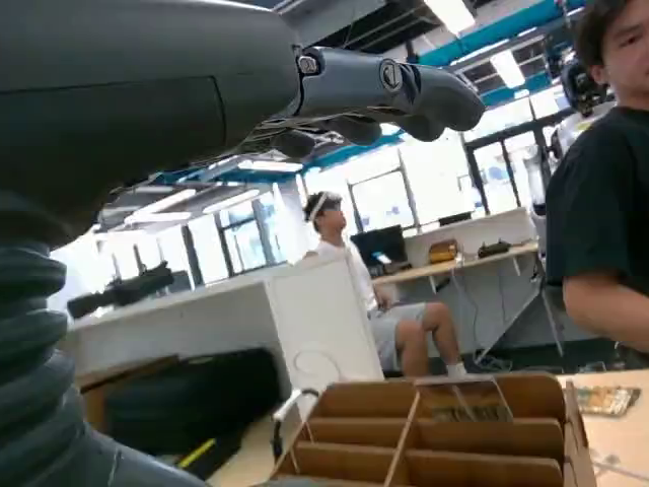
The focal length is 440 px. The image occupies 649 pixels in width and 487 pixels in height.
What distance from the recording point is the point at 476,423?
10.35 inches

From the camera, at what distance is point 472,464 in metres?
0.243

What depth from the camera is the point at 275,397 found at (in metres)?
0.740

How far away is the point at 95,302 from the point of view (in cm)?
76.8

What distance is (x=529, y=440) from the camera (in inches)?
9.56

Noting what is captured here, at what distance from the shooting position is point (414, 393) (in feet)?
1.010

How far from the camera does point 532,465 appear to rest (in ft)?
0.729

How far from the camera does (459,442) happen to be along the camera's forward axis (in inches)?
10.57

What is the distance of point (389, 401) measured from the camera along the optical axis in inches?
12.57
